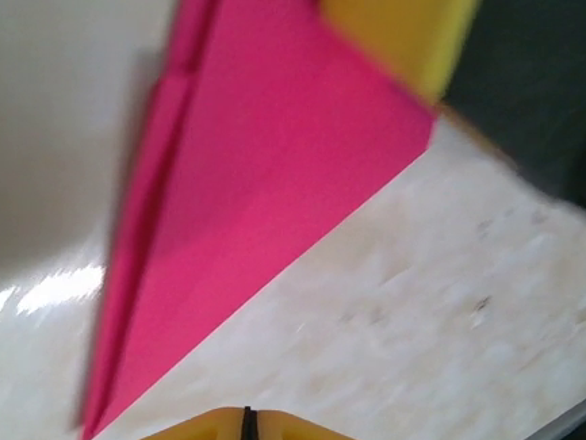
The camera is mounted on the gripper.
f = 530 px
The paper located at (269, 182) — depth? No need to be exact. 14 centimetres
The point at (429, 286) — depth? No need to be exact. 20 centimetres
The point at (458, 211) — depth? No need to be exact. 20 centimetres
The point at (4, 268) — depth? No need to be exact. 11 centimetres
